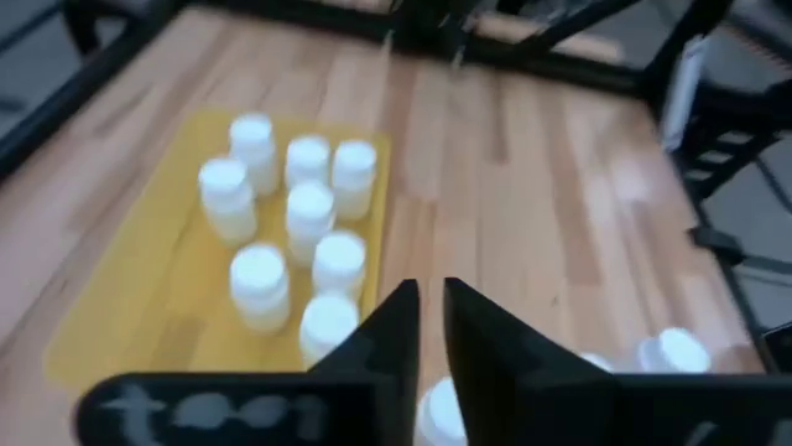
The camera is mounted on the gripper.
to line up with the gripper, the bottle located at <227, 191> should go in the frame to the right.
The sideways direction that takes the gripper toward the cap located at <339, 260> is left.
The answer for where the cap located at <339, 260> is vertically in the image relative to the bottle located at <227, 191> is down.
